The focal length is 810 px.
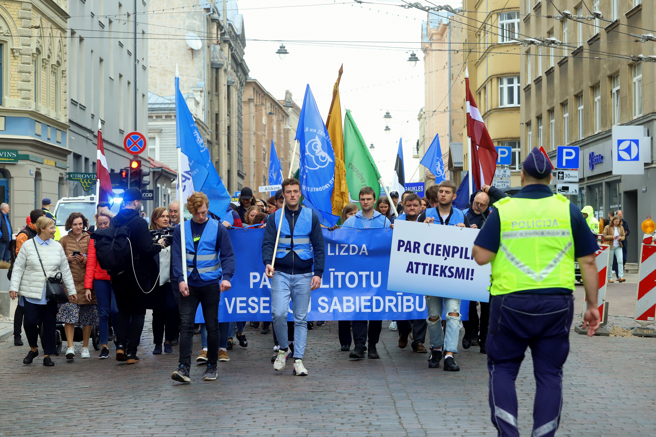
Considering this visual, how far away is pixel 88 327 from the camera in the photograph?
10117mm

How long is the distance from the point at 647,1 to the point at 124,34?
27787 millimetres

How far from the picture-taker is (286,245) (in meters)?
8.38

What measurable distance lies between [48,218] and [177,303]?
2.48m

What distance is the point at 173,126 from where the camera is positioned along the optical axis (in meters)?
62.0

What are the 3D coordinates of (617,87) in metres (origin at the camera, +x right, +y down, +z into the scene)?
(9.30, -4.22, 25.97)

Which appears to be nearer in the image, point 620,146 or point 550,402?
point 550,402

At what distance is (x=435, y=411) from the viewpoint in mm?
6512

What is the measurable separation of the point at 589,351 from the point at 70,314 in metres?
6.33

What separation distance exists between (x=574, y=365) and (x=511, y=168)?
114 feet

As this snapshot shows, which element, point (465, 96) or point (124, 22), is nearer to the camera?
point (465, 96)

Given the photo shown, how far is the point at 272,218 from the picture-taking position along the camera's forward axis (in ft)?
27.9

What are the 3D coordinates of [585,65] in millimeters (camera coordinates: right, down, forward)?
(9134, -5423, 28688)

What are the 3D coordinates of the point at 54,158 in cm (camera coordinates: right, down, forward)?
(-1010, -220, 2984)

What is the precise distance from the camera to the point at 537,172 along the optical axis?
5.07 meters

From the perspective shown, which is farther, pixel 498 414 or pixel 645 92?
pixel 645 92

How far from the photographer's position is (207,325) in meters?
7.99

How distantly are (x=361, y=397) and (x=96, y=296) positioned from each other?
4.39 m

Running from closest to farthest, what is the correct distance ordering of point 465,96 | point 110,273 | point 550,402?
point 550,402 < point 110,273 < point 465,96

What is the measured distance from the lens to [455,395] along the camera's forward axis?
23.5ft

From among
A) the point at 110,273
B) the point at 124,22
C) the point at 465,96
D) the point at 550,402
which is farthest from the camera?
the point at 124,22

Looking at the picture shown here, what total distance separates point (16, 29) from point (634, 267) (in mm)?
21574

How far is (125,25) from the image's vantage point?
4256 cm
